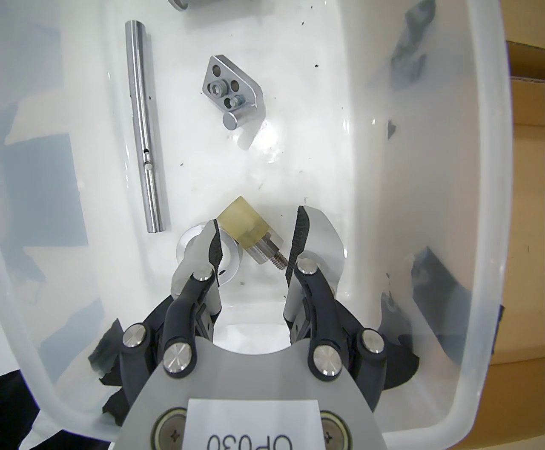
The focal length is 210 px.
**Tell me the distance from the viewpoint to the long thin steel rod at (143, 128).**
~15.9 centimeters

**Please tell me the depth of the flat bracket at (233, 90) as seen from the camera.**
~14.0 centimeters

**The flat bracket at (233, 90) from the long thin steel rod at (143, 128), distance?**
~7.6 centimeters

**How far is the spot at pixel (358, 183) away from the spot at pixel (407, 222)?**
~4.5 centimeters

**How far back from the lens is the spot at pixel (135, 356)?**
~6.6 centimeters

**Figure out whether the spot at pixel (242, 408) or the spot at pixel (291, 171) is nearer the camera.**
the spot at pixel (242, 408)

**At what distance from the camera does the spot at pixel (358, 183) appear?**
~14.6 centimeters

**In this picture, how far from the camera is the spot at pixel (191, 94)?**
~15.0 centimeters

